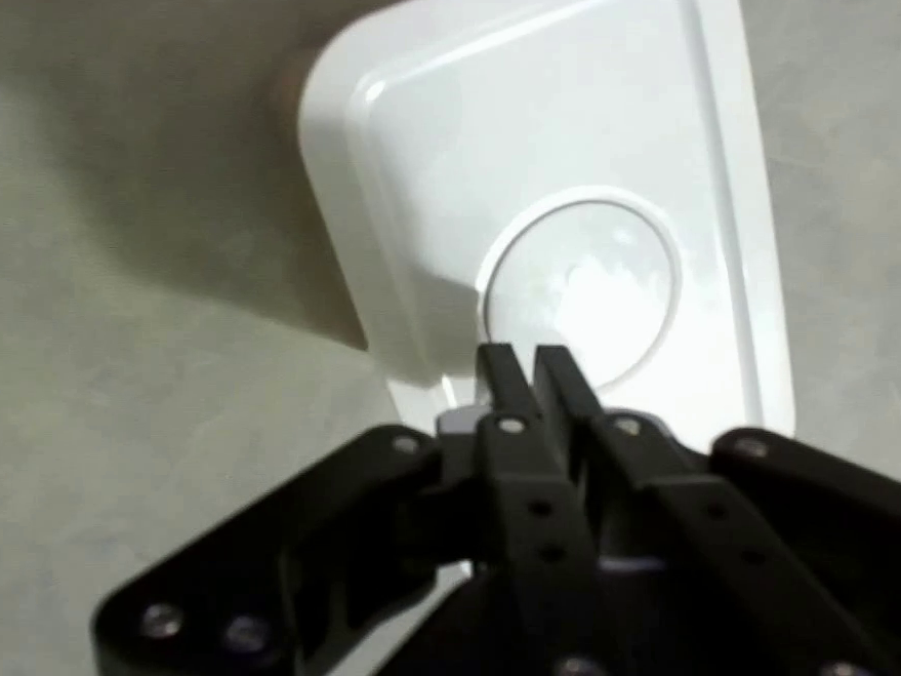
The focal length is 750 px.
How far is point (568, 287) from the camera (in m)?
0.188
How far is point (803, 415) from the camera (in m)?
0.435
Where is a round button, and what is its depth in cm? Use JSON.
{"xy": [581, 284], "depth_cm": 18.8}
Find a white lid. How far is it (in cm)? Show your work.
Pixel: (531, 133)
Endpoints: (333, 241), (765, 175)
Size in pixels = √((765 - 333)² + (241 - 175)²) = 437 px
True size ≈ 10.9 cm
Depth = focal length · true size / size in pixels = 750 · 10.9 / 437 = 18.7 cm
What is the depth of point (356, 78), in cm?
16.1
